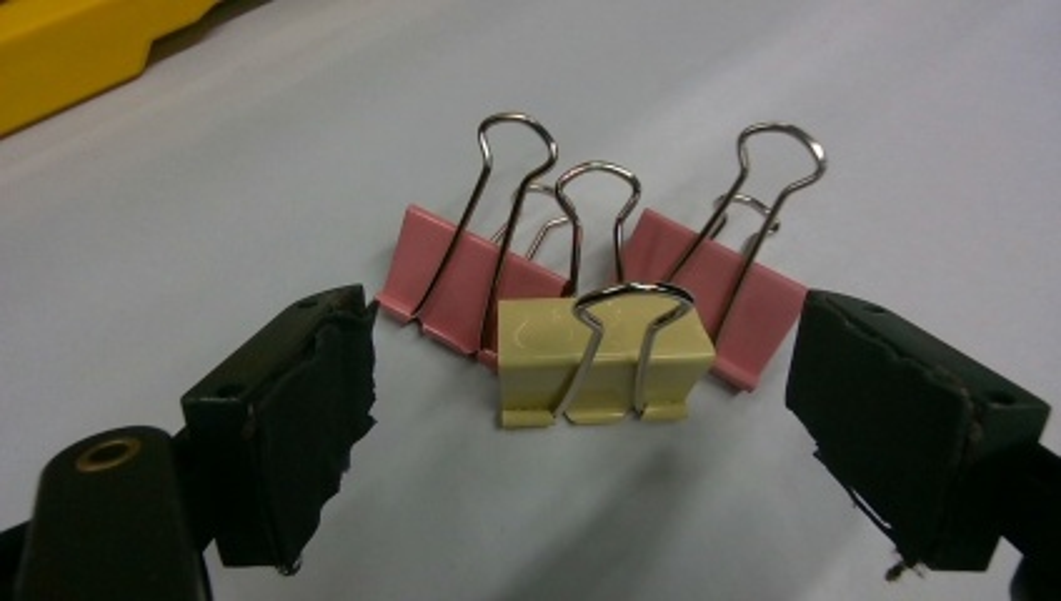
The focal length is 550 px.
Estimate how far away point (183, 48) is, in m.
0.179
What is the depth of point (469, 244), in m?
0.123
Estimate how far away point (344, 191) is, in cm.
15.4
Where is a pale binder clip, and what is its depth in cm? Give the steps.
Position in the image: (594, 359)
Endpoints: (498, 359), (710, 348)
Apparent size = √((710 − 498)² + (359 − 348)²) = 212 px
True size ≈ 4.1 cm
Distance = focal length × true size ÷ apparent size = 550 × 4.1 ÷ 212 = 10.6 cm
